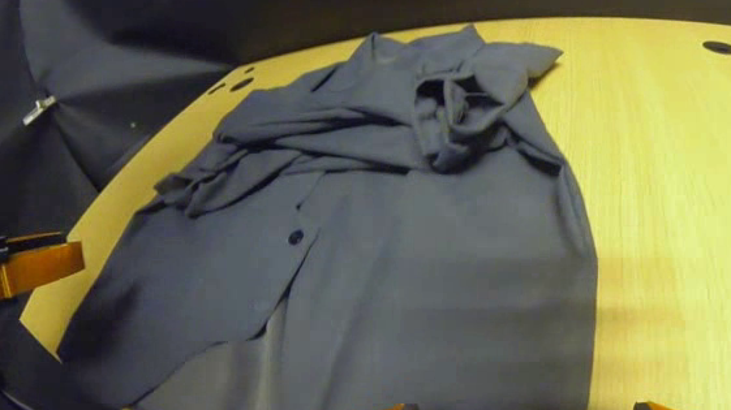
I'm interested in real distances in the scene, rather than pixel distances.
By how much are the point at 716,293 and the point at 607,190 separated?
12.0 centimetres

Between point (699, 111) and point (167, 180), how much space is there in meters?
0.57

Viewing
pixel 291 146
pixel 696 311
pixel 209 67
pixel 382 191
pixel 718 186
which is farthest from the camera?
pixel 209 67

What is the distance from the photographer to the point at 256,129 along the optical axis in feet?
1.38

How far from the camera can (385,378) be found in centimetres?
20.6

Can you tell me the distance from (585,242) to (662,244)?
0.170ft

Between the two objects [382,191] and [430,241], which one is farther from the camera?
[382,191]

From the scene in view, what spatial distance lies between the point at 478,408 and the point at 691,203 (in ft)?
0.70

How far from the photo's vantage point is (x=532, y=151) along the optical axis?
0.30 metres

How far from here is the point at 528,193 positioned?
0.28m

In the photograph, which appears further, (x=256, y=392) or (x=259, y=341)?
(x=259, y=341)

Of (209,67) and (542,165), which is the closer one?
(542,165)

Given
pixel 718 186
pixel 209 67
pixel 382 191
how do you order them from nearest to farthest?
pixel 718 186 < pixel 382 191 < pixel 209 67

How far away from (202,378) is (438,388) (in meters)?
0.16

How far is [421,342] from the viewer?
21.6cm

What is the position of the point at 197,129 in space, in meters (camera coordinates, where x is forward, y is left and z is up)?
(0.689, 0.307, 0.149)

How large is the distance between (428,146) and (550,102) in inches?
6.74

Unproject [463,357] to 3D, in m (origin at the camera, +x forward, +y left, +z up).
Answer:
(0.199, -0.047, -0.090)

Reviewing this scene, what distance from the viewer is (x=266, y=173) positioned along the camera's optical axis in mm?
418

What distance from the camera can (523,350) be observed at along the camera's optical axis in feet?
0.62

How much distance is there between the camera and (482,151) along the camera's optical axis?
0.34 metres

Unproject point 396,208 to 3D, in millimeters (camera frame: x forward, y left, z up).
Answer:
(321, -24, -3)

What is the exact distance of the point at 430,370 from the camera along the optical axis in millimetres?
200
